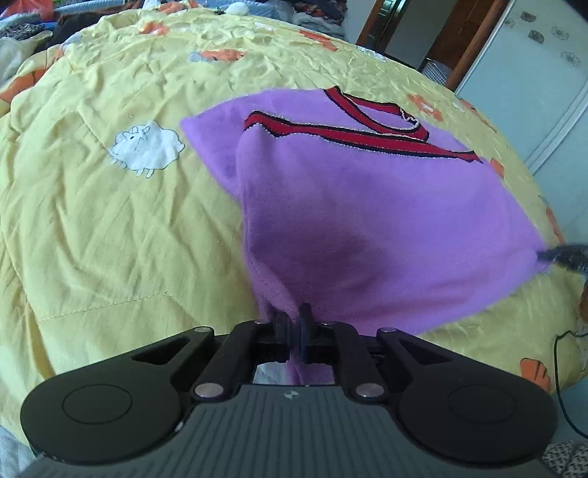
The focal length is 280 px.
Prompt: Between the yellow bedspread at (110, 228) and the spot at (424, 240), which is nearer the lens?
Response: the yellow bedspread at (110, 228)

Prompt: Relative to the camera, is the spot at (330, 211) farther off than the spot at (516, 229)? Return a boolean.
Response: false

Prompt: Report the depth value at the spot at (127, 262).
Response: around 14.8 cm

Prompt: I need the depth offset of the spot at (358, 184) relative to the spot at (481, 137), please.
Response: around -31.1 cm

